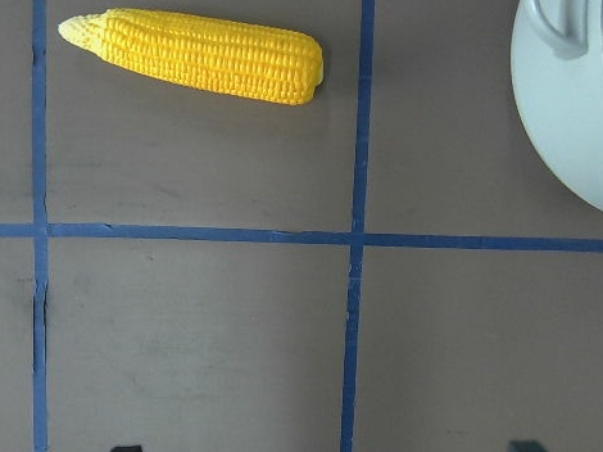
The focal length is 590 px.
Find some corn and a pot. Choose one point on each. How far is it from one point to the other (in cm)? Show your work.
Corn: pixel (221, 55), depth ≈ 39.4 cm
Pot: pixel (597, 28), depth ≈ 32.1 cm
Gap in the image plane ≈ 21.1 cm
Depth gap = 39.4 - 32.1 = 7.3 cm
Straight-line distance = √(gap in the image plane² + depth gap²) = √(21.1² + 7.3²) = 22.3 cm
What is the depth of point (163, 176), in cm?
44.7
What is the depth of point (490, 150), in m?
0.450
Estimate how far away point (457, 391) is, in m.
0.469
